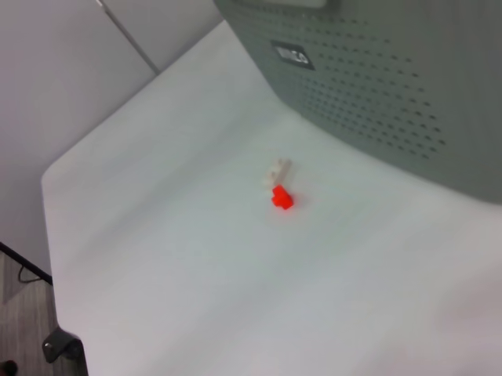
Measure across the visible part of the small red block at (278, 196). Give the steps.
Actual size ≈ 2.1 cm
Edge pixels: (273, 189), (288, 207)
Size in the image = √((288 − 273)² + (207 − 189)²) = 23 px
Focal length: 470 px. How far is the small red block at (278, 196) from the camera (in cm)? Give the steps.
Distance from the camera = focal length × actual size ÷ size in the image = 470 × 2.1 ÷ 23 = 42.9 cm
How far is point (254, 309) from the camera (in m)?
0.358
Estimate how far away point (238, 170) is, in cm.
48.9
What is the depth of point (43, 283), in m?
2.089
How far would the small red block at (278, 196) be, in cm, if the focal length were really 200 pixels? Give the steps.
Distance from the camera = focal length × actual size ÷ size in the image = 200 × 2.1 ÷ 23 = 18.3 cm
